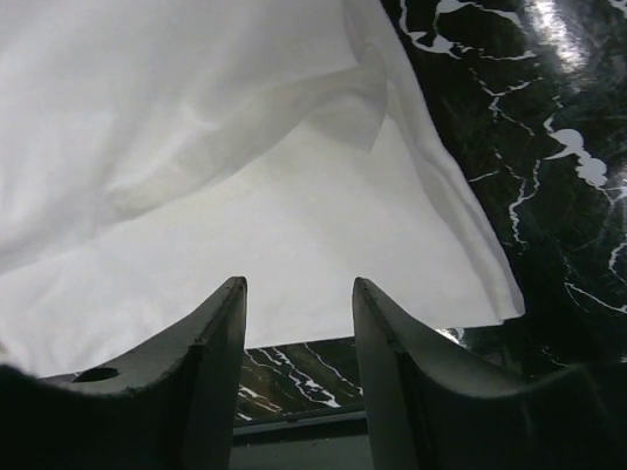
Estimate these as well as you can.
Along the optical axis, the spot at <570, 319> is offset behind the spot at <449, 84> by 2.6 inches.
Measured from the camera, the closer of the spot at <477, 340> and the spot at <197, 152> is the spot at <197, 152>.
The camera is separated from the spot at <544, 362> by 9.7 inches.
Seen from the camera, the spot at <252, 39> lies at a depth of 6.1 inches.
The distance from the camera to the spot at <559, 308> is 8.5 inches.
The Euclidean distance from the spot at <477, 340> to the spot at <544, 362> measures 1.5 inches.
